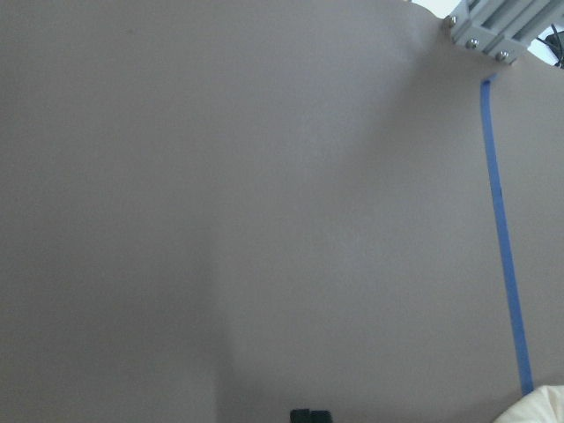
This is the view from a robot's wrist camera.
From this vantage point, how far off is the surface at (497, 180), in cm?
31.7 centimetres.

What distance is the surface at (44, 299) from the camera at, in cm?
Maybe 19.1 centimetres.

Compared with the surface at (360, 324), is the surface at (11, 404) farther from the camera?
no

